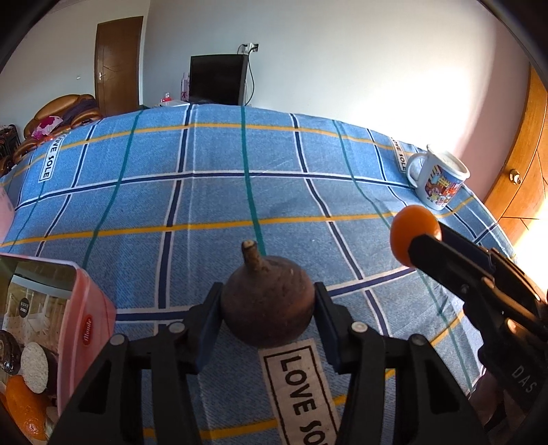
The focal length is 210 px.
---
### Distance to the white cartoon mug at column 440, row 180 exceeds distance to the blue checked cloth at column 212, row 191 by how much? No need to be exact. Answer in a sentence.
Compared with the blue checked cloth at column 212, row 191, the white cartoon mug at column 440, row 180 is farther from the lens by 4 cm.

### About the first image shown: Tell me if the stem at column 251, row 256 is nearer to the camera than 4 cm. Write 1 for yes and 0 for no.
0

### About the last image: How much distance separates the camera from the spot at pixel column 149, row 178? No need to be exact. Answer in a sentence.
The spot at pixel column 149, row 178 lies at roughly 20 cm from the camera.

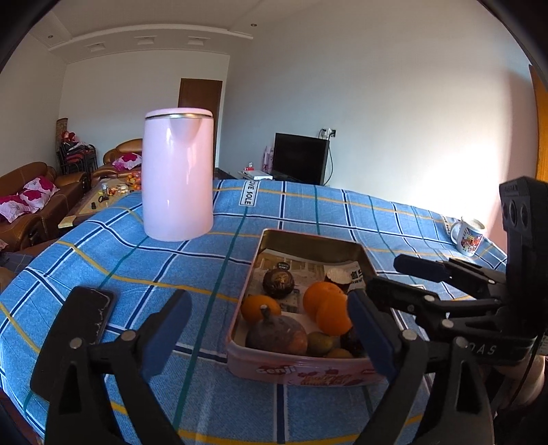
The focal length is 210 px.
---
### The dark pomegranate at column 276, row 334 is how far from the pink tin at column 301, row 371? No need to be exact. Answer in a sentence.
The dark pomegranate at column 276, row 334 lies at a distance from the pink tin at column 301, row 371 of about 4 cm.

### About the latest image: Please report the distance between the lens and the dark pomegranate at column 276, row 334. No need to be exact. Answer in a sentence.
The dark pomegranate at column 276, row 334 is at a depth of 14 cm.

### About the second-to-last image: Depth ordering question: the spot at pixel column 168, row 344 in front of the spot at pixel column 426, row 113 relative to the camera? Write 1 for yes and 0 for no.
1

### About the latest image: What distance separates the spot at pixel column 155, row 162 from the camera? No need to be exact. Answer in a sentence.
The z-distance from the camera to the spot at pixel column 155, row 162 is 27 cm.

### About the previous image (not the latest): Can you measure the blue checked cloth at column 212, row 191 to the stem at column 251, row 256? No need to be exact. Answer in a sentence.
Taking depth into account, the blue checked cloth at column 212, row 191 and the stem at column 251, row 256 are 14 cm apart.

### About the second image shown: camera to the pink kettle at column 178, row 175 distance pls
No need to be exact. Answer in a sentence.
From the lens, the pink kettle at column 178, row 175 is about 29 cm away.

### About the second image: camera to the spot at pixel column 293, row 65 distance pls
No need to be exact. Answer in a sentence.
The spot at pixel column 293, row 65 sits 183 cm from the camera.

